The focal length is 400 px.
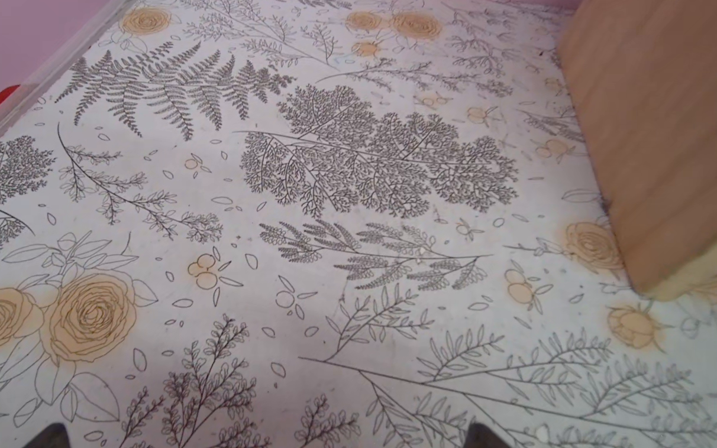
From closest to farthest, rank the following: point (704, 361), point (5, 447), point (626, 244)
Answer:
point (5, 447) → point (704, 361) → point (626, 244)

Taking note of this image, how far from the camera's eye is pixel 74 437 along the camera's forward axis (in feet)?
0.414

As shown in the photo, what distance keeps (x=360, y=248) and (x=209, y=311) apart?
0.253ft

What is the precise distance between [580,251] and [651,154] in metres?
0.050

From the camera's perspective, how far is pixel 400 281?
19.2 cm

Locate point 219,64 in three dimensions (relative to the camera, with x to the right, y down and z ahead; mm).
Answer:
(-100, -107, 268)

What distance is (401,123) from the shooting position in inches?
10.15

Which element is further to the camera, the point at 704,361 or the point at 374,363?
the point at 704,361

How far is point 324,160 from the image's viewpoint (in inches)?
9.02

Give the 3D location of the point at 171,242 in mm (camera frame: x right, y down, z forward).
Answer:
(-92, 9, 179)

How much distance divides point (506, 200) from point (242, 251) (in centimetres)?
14.2

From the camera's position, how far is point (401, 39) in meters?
0.317

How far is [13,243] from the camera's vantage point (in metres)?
0.161

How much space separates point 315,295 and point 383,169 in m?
0.086

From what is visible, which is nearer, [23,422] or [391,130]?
[23,422]

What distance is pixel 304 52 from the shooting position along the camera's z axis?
0.950ft

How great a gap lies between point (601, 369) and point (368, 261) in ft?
0.324

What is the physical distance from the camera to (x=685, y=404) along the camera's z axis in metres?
0.184

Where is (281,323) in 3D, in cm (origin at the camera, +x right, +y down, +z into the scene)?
(-3.4, 4.0, 16.7)

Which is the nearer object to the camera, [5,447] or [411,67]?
[5,447]

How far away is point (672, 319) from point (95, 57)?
1.174 ft

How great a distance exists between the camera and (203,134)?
22.5 cm

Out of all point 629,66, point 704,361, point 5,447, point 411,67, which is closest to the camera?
point 5,447
